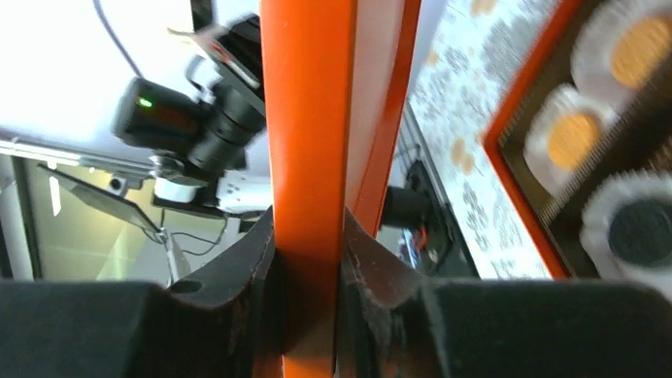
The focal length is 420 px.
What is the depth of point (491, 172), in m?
0.480
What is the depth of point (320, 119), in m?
0.077
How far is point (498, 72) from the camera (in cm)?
51.3
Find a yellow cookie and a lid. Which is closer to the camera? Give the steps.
Yellow cookie: pixel (648, 38), depth ≈ 29.7 cm
Lid: pixel (651, 233), depth ≈ 26.1 cm
Depths: 26.1 < 29.7
Answer: lid
